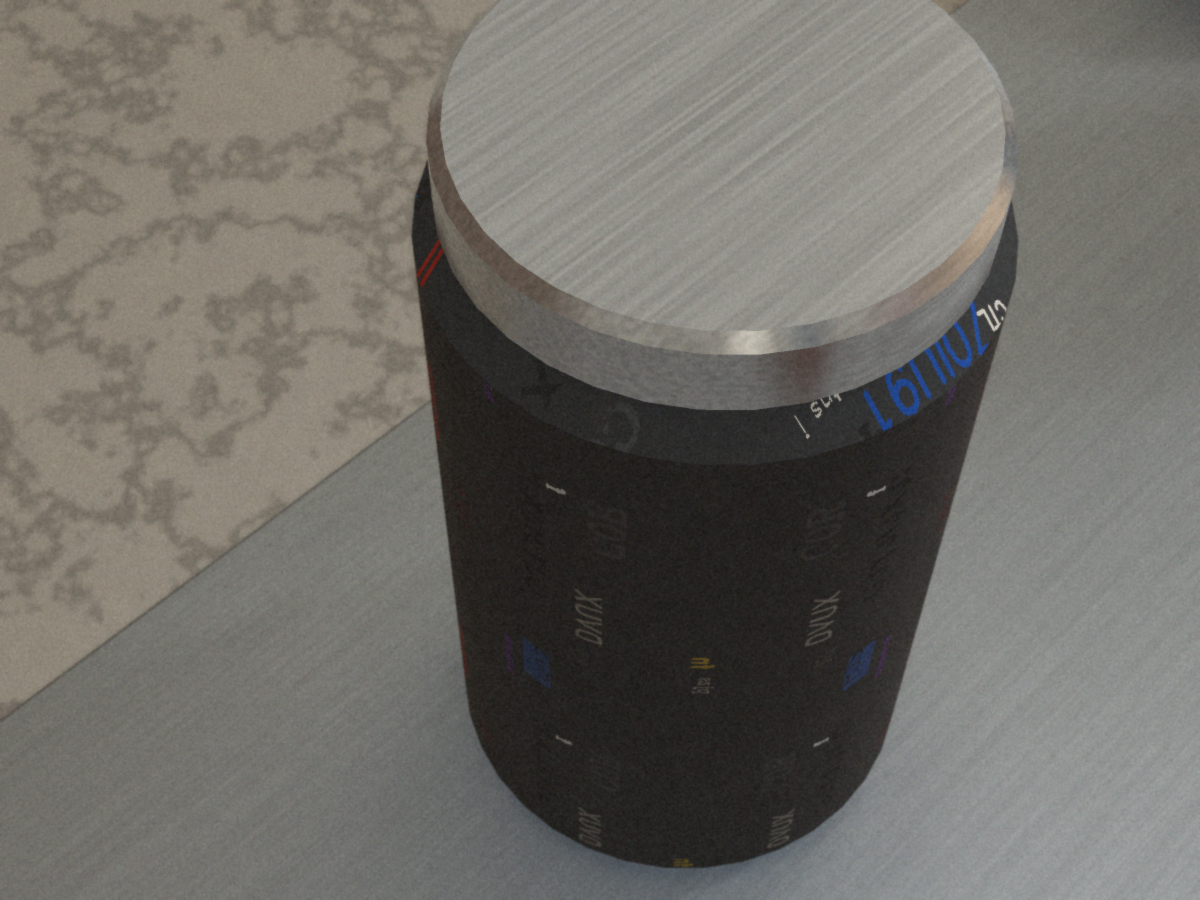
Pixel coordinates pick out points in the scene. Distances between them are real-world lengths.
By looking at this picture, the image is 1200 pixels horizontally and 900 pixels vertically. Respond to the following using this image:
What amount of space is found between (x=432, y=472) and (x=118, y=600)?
42.41 inches

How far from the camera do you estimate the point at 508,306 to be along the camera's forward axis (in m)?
0.228

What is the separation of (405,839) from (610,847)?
4.0cm

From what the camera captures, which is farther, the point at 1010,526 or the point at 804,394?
the point at 1010,526

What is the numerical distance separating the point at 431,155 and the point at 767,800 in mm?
136

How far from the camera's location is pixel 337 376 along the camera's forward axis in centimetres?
153.8

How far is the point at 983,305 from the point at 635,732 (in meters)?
0.093

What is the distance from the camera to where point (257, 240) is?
1627mm

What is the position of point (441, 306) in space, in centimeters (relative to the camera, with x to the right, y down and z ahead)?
(-2.1, -1.9, 24.4)

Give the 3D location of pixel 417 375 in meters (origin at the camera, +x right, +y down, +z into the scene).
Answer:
(-0.153, -0.062, 1.539)

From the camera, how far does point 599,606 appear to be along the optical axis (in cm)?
26.5

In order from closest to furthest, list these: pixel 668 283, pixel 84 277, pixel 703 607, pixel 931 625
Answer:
pixel 668 283 → pixel 703 607 → pixel 931 625 → pixel 84 277

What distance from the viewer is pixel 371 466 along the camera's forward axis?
394 mm

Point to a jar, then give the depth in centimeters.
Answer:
(704, 392), 22.4 centimeters

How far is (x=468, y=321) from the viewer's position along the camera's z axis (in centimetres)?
24.1

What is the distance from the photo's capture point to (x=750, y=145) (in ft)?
0.773

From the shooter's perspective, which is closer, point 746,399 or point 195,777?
point 746,399

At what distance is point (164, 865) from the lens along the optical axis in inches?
13.44
